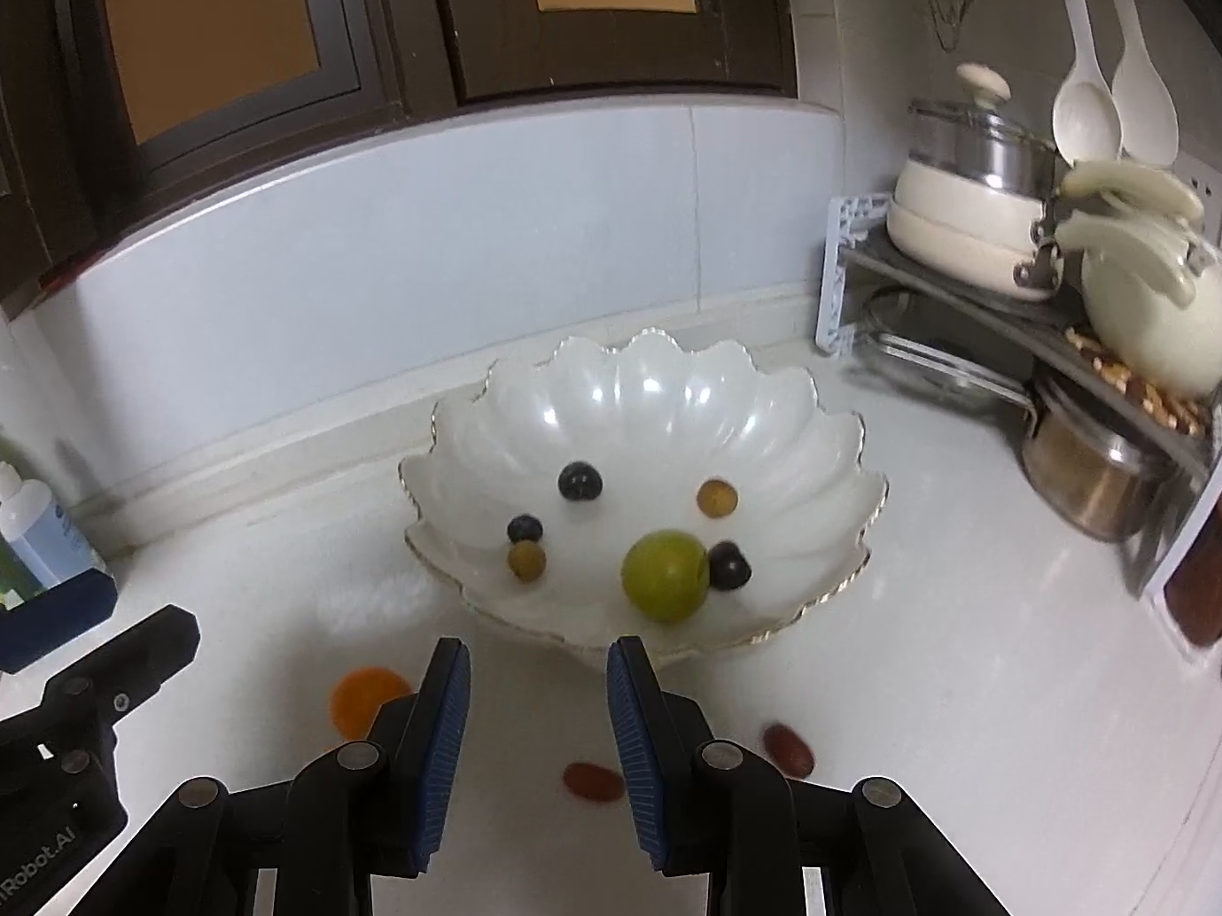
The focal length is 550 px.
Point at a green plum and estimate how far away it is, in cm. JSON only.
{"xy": [665, 574], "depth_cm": 26.8}
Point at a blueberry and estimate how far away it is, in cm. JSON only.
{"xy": [581, 482], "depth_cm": 35.7}
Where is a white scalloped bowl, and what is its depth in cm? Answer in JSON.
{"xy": [665, 418], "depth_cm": 40.2}
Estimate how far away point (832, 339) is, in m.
0.46
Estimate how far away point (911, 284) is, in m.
0.34
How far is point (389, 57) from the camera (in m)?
0.35
